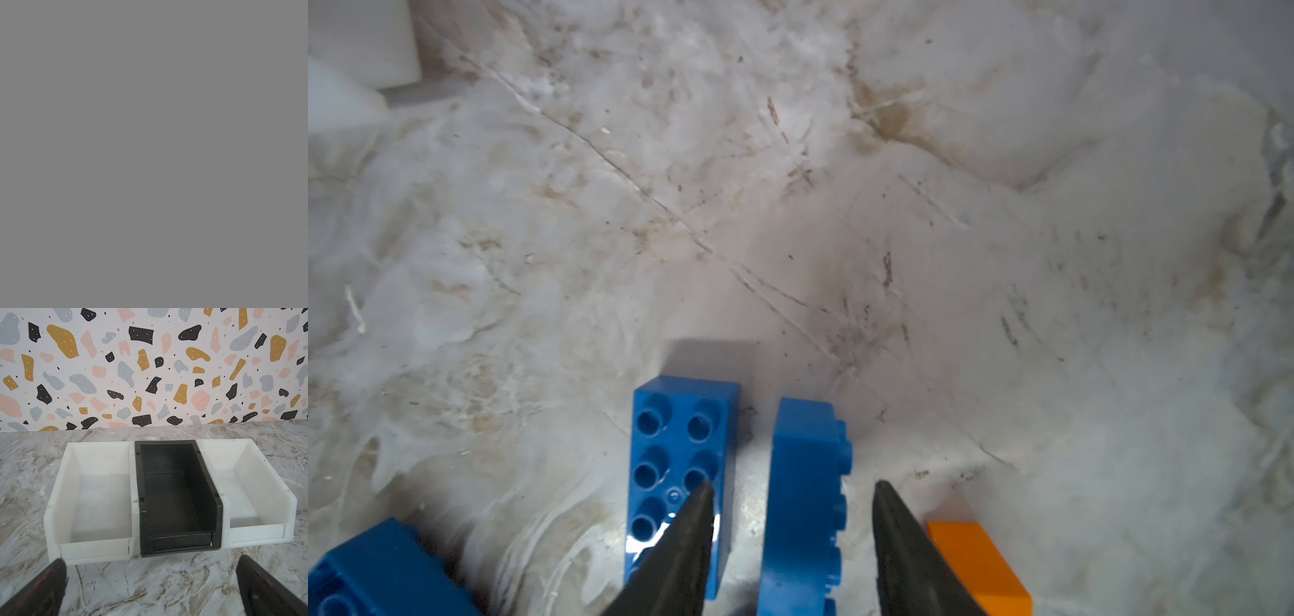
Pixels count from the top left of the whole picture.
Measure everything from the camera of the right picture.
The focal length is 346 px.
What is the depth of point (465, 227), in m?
0.131
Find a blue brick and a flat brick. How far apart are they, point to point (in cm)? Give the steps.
Blue brick: at (805, 458), depth ≈ 9.8 cm
Flat brick: at (681, 426), depth ≈ 11.2 cm
Offset across the image ≈ 4.0 cm
Depth offset = 11.2 - 9.8 = 1.4 cm
Straight-line distance = √(offset across the image² + depth offset²) = √(4.0² + 1.4²) = 4.2 cm
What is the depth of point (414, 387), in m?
0.135
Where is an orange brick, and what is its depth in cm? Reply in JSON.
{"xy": [980, 560], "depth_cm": 10.9}
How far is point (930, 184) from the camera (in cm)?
12.3
